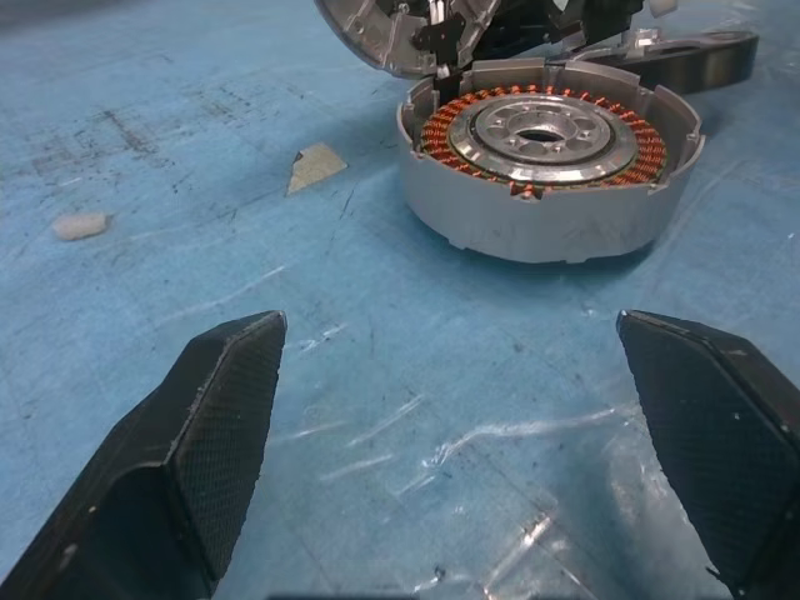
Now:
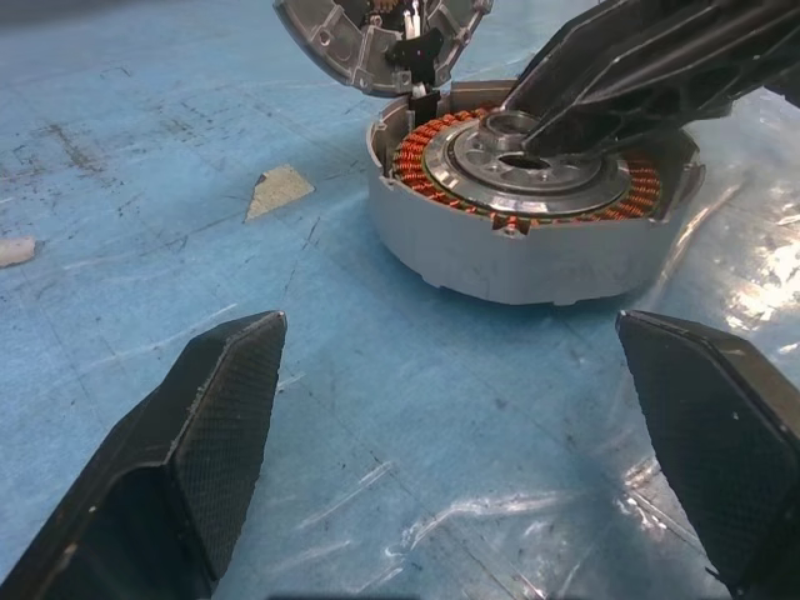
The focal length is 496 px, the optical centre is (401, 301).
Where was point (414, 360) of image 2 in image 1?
[442, 312]
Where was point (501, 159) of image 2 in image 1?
[519, 133]
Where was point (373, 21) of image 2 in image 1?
[401, 9]
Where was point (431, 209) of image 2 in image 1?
[456, 179]
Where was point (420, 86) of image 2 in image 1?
[444, 68]
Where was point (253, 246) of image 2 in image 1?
[295, 217]
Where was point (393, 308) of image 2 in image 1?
[422, 268]
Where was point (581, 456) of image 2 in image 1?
[588, 390]
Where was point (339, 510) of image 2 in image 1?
[381, 432]
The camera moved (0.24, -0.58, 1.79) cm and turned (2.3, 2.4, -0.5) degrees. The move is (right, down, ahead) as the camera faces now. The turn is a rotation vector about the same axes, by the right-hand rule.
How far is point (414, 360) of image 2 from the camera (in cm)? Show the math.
Match in image 1: (442, 312)
Lens distortion: small
Without the rotation = (442, 312) rotated by (-2.3, -2.4, 0.5) degrees = (421, 332)
Shift in y = 332 − 360 = -28 px
Pixels from centre = 332 − 301 = 31 px
Depth = (focal length × move down − pixels from centre × move ahead) ÷ shift = (496 × (-0.58) − 31 × 1.79) ÷ (-28) = (-287.68 − 55.49) ÷ (-28) = -343.17 ÷ (-28) = 12.3 cm
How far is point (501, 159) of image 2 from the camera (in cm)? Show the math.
Match in image 1: (519, 133)
Lens distortion: small
Without the rotation = (519, 133) rotated by (-2.3, -2.4, 0.5) degrees = (497, 157)
Shift in x = 497 − 501 = -4 px, too small to triangulate
Depth ≈ 14.1 cm
